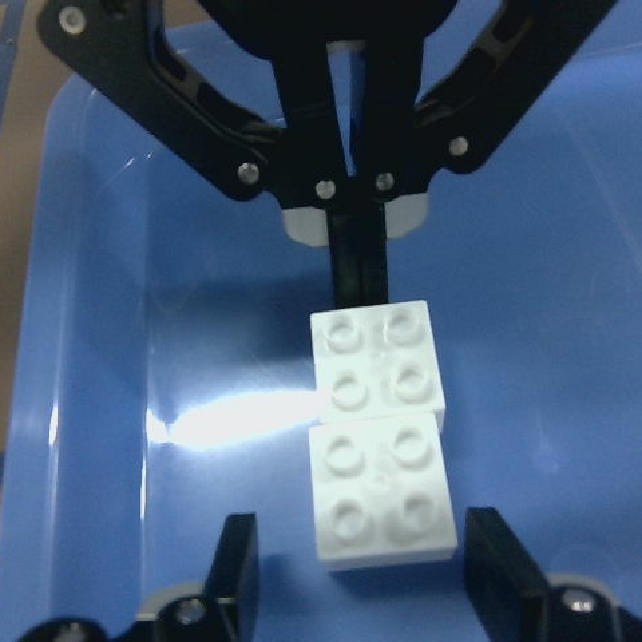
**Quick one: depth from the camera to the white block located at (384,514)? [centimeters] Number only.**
14.3

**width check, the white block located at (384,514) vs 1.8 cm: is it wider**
yes

